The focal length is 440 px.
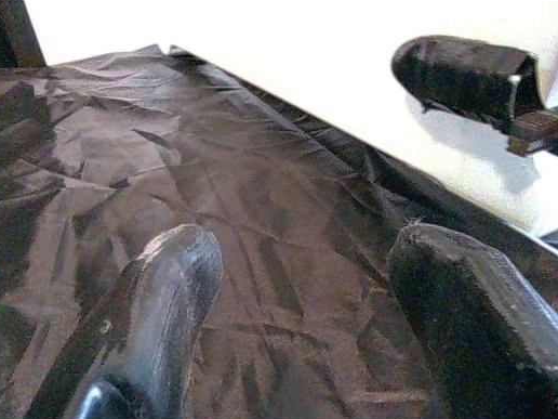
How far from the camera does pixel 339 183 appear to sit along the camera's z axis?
0.300 m

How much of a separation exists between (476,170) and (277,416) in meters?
0.164

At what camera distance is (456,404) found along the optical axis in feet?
0.240

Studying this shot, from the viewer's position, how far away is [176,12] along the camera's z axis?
48.5 cm

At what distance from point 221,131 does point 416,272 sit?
29.1 cm

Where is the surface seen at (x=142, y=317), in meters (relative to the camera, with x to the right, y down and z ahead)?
(-0.020, 0.016, 0.065)

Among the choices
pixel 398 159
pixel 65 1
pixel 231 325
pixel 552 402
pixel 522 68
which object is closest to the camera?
pixel 552 402

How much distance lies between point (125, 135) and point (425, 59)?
246 millimetres

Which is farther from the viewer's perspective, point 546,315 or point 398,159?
point 398,159

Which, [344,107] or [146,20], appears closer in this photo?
[344,107]

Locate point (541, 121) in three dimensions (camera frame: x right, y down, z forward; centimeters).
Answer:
(9.8, -3.2, 16.5)

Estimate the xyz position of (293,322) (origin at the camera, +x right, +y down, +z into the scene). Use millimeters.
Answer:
(7, 53, 206)

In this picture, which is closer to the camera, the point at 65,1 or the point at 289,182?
the point at 289,182

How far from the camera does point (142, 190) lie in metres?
0.293

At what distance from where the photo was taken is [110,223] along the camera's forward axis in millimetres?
264

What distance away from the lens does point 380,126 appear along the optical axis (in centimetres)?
28.8

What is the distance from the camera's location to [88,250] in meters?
0.245

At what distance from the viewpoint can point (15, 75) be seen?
47.9 centimetres

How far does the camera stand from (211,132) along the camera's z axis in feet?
1.185

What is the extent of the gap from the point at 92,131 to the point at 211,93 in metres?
0.122

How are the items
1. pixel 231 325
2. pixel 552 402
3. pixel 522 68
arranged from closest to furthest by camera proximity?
1. pixel 552 402
2. pixel 522 68
3. pixel 231 325

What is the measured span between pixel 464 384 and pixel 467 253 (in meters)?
0.022

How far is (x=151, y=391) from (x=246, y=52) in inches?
14.77
